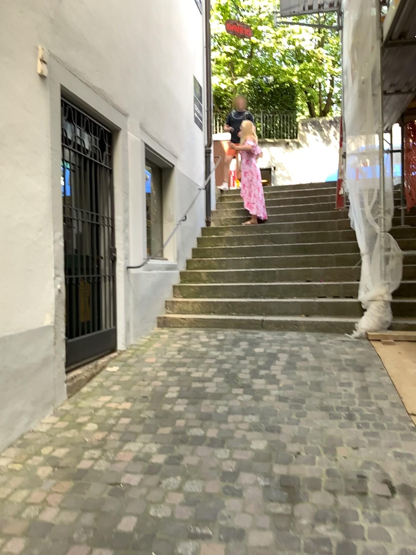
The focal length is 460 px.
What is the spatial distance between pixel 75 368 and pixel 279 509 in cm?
215

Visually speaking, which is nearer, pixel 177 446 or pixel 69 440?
pixel 177 446

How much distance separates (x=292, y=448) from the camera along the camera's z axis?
253 cm

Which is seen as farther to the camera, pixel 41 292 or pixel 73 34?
pixel 73 34

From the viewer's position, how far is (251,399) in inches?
126

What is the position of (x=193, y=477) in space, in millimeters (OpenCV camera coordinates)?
(-81, 1010, 2324)

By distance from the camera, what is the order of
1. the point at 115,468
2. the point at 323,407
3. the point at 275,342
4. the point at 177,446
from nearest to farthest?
the point at 115,468 → the point at 177,446 → the point at 323,407 → the point at 275,342

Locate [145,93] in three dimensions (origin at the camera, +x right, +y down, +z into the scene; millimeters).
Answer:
(-684, -1961, 4965)

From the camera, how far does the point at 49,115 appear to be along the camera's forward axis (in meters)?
3.16

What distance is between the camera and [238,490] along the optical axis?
86.6 inches

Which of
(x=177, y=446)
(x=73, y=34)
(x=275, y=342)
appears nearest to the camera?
(x=177, y=446)

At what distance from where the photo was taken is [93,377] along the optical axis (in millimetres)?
3803

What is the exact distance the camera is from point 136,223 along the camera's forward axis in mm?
4809

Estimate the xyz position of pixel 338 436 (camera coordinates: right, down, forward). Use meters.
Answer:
(0.73, 0.91, 2.63)

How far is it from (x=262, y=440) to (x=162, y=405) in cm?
83

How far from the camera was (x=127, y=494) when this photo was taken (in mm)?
2213

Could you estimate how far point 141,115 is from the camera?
191 inches

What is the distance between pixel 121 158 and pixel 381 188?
2522 mm

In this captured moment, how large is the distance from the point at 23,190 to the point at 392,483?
2.62m

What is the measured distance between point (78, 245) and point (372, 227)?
2.75 metres

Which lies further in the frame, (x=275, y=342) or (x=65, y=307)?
(x=275, y=342)

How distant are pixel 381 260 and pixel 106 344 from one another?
271 centimetres

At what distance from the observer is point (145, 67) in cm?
495
